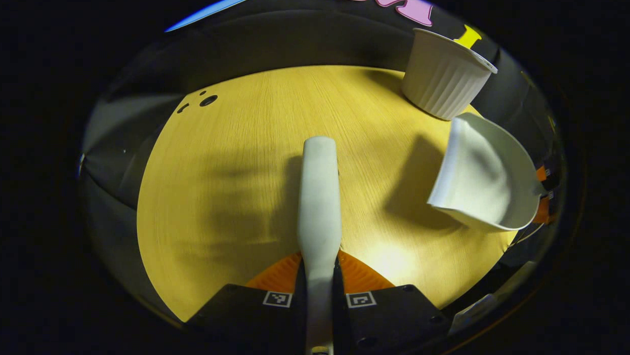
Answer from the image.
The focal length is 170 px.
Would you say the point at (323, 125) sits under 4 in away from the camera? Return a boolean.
false
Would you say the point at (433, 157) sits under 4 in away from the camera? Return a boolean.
false
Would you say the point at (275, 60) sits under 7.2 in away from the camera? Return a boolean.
false
